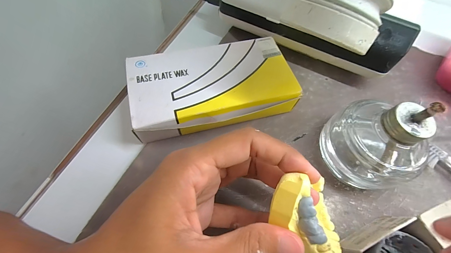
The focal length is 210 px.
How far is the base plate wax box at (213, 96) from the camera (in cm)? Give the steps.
Endpoints: (129, 105), (297, 79)
Actual span ≈ 16.7 cm
Apparent span = √((297 − 129)² + (105 − 79)²) = 170 px
Depth = focal length × actual span / apparent span = 210 × 16.7 / 170 = 20.6 cm
